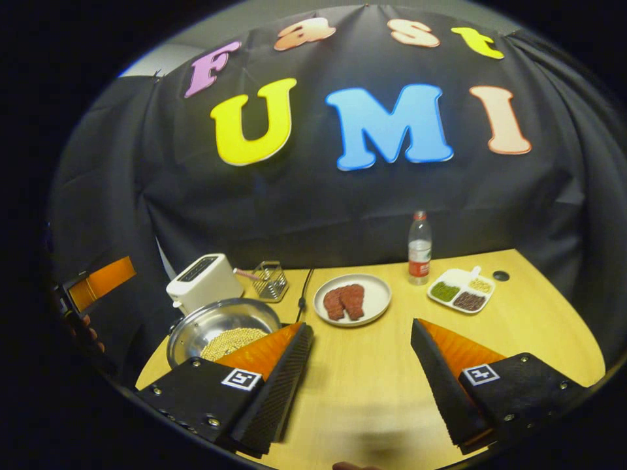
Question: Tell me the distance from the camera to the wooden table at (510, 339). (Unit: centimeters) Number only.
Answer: 22.5

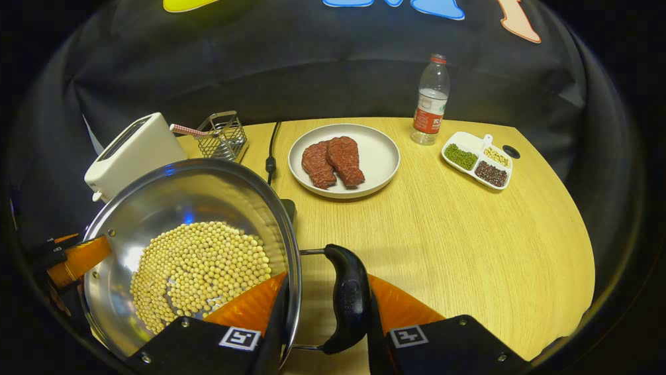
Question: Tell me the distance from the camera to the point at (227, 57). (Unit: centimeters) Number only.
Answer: 36.8

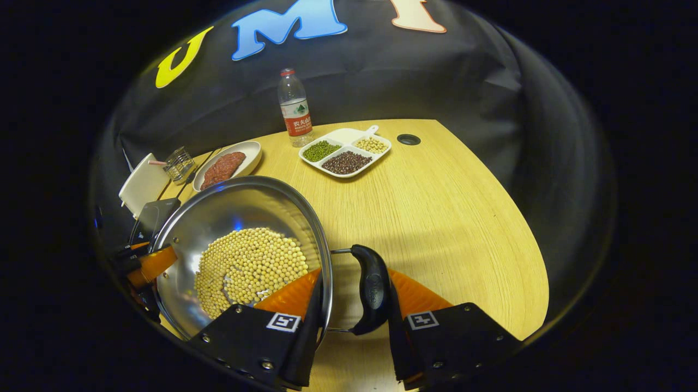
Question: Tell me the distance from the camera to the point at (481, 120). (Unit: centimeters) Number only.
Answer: 36.9

